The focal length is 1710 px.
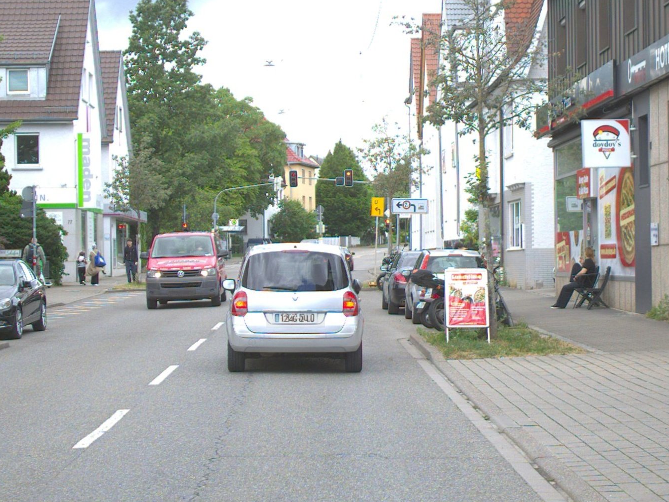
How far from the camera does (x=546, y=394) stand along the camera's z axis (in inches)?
698

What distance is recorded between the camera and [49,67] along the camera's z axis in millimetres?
70756

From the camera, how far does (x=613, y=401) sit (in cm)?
1677

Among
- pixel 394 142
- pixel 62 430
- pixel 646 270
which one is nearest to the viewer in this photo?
pixel 62 430

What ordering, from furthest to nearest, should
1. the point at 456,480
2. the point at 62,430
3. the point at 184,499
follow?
the point at 62,430
the point at 456,480
the point at 184,499

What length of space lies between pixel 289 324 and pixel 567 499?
9.53 m

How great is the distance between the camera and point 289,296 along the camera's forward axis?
65.5 feet

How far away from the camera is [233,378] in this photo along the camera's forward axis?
20330mm

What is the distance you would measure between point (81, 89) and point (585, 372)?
53259 mm

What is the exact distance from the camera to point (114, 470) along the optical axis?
1193 centimetres

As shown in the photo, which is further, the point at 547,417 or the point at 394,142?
the point at 394,142

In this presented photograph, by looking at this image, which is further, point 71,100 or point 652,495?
point 71,100

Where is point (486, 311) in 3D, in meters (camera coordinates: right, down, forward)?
(2.25, 0.88, 25.19)

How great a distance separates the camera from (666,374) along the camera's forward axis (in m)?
19.7

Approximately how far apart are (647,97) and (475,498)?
2286 cm

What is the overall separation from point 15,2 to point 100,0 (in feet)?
12.3

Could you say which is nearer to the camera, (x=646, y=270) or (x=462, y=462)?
(x=462, y=462)

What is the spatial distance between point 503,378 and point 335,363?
2070 millimetres

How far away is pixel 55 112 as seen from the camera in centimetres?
7034

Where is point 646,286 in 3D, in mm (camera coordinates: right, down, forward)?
(6059, 689, 33182)

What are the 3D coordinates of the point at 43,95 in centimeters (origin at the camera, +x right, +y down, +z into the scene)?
(-1213, -640, 7090)

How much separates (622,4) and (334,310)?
1801cm

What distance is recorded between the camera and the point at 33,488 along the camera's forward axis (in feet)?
36.0
